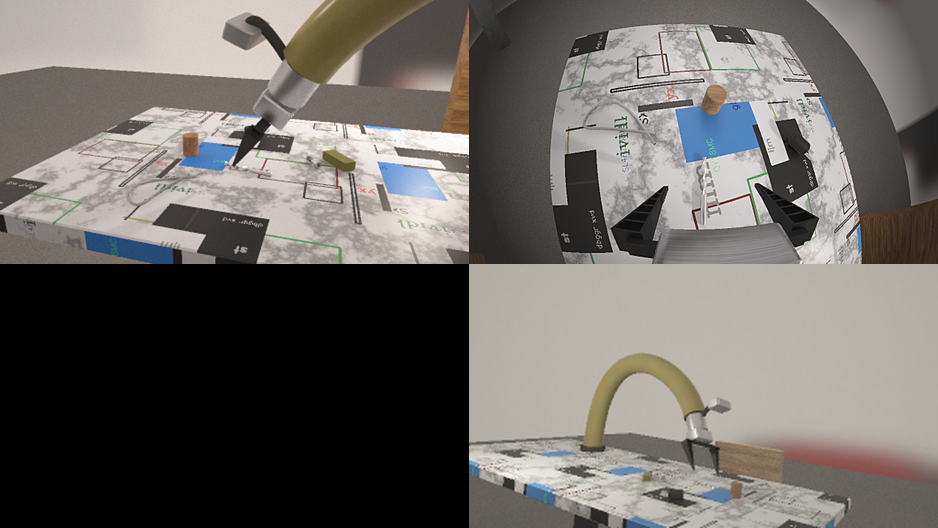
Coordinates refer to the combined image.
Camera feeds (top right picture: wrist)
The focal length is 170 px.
Prompt: How far is the charger at 800,144 beyond where the jaws currently end, along the gripper axis?
Response: Around 67 mm.

Prompt: Gripper vs the drill bit at 704,193 in the camera picture: move up or move down to point straight at it?
Response: Down.

Prompt: Determine whether the cylinder at 714,99 is within 150 mm of the end-effector fingertips. Write 1 for yes and 0 for no.
Response: 1

Prompt: Please state the horizontal and vertical adjustment that aligns the gripper's axis with the charger at 800,144.
Response: 142 mm to the right, 25 mm up.

Prompt: Is the drill bit at 704,193 beyond where the jaws end up after a 40 mm advance along their pointing direction? Write 1 for yes and 0 for no.
Response: 0

